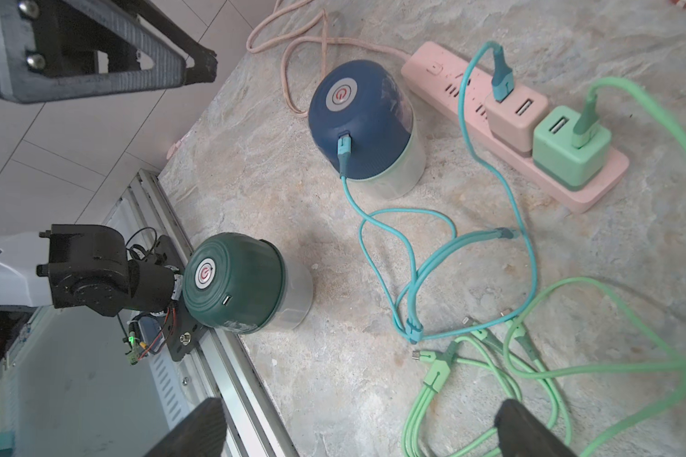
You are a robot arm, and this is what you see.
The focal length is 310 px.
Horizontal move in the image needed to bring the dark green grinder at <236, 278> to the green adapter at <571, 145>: right.
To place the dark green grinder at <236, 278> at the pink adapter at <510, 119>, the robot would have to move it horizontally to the right in the image.
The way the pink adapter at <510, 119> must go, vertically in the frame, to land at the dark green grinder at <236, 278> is down.
